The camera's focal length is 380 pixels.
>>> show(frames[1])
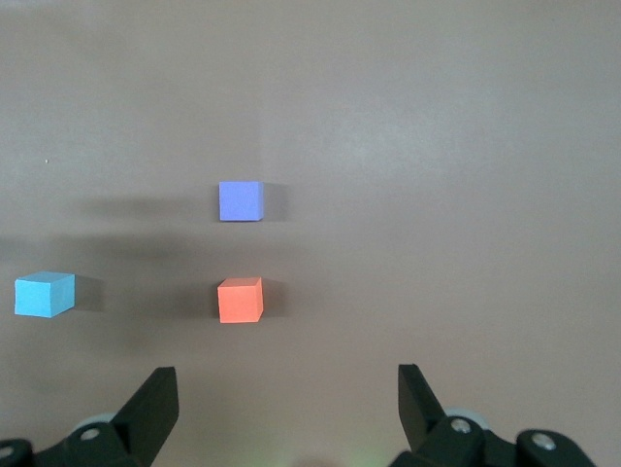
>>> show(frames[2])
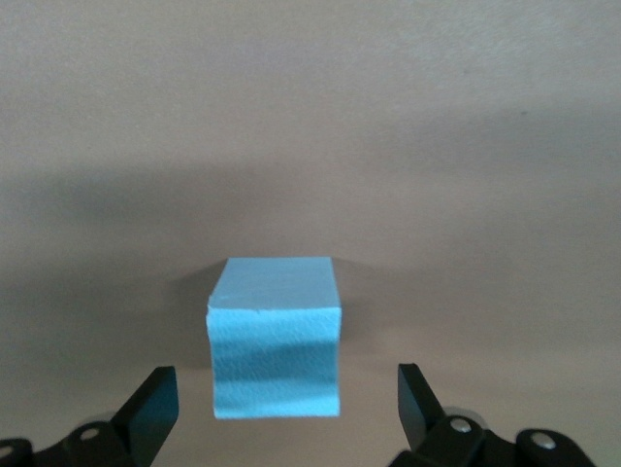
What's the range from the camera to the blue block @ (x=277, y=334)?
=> 147 mm
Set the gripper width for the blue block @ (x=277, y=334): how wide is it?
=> 51 mm
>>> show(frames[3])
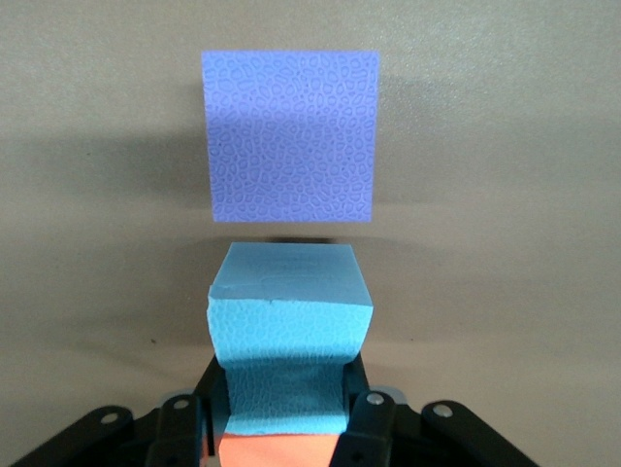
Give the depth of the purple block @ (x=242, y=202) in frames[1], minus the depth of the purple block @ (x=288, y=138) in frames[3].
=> 452 mm
